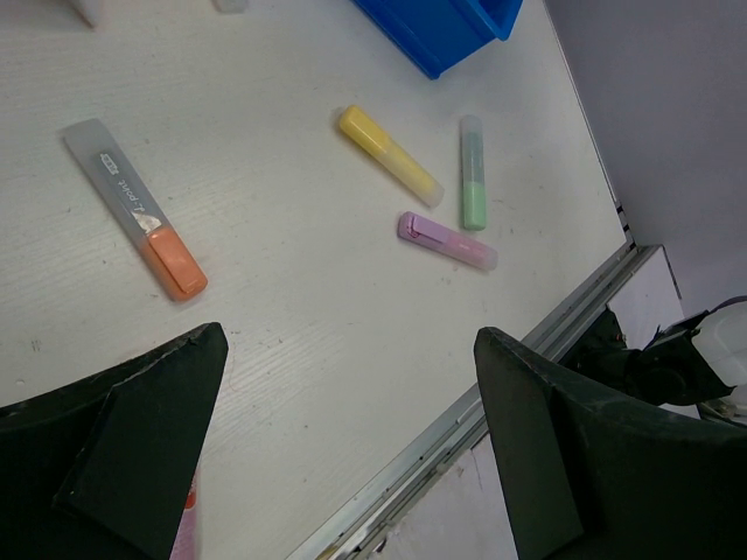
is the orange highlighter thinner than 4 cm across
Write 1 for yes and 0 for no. 1
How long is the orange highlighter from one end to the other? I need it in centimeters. roughly 12 cm
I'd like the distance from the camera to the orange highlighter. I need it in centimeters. roughly 27 cm
